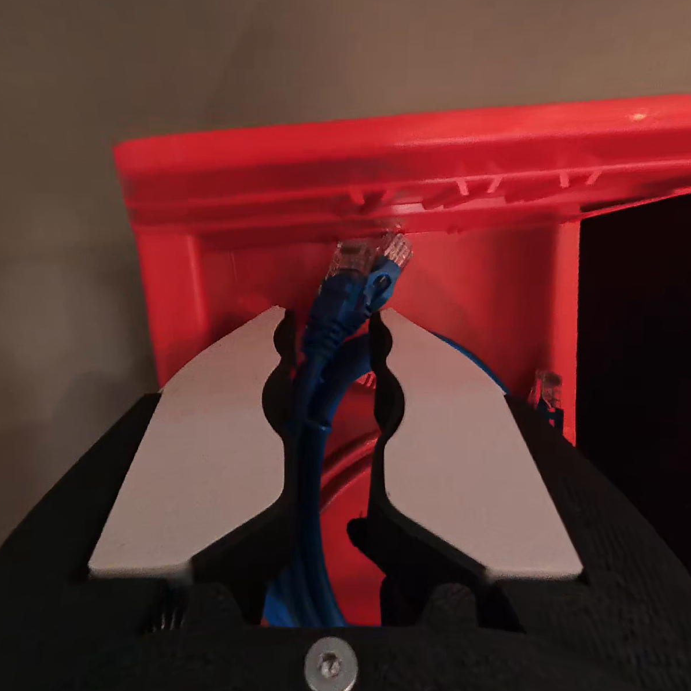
### Say how far the red bin seen at (442,148) is from the point at (268,530). (Unit: inches) Tell me briefly.
~2.6 inches

### Which is further off, the black divider seen at (670,389) or the point at (637,15)? Answer in a sentence.
That would be the point at (637,15).

### Between the point at (45,223) and the point at (681,137), which is at greater depth? Answer in a sentence.
The point at (45,223) lies farther out.

### How far does the red bin seen at (442,148) lie from the point of view of this shot? (Unit: inches) Tell me briefly.
Looks like 3.0 inches.

### How far from the camera would you say the point at (24,630) is? (Unit: inches) Answer in a sentence.
It's about 2.2 inches away.

### The point at (39,645) — depth? (Unit: inches) Tell me briefly.
Roughly 2.2 inches.

### How much distance separates the camera from the point at (55,40)? (Unit: inches) Tell me briefly.
5.8 inches.

